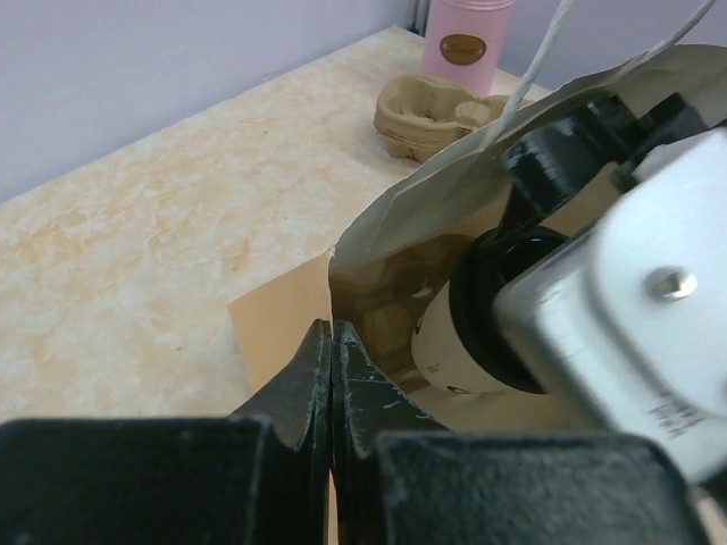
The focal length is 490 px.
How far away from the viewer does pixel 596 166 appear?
160mm

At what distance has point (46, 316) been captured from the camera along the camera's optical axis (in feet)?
1.428

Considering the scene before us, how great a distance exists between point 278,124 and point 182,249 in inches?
9.74

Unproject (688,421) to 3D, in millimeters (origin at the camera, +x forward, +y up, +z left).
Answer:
(81, -24, -52)

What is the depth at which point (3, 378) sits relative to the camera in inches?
15.44

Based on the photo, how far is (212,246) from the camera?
1.653ft

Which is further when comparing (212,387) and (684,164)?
(212,387)

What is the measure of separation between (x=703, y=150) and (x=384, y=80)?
0.717m

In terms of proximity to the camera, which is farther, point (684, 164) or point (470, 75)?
point (470, 75)

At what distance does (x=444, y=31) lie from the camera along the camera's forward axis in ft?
2.076

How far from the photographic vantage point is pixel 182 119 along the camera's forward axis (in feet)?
2.136

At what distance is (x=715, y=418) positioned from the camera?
81 millimetres

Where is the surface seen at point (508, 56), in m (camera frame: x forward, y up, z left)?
(0.825, 0.359, -0.239)

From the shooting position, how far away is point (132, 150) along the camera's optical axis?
601 mm

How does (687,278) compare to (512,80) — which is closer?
(687,278)

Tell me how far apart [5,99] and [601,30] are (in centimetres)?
77.6

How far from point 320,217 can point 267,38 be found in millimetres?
326

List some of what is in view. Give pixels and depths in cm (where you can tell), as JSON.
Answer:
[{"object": "bag", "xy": [434, 192]}, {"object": "cup", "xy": [451, 348], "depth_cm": 25.5}]
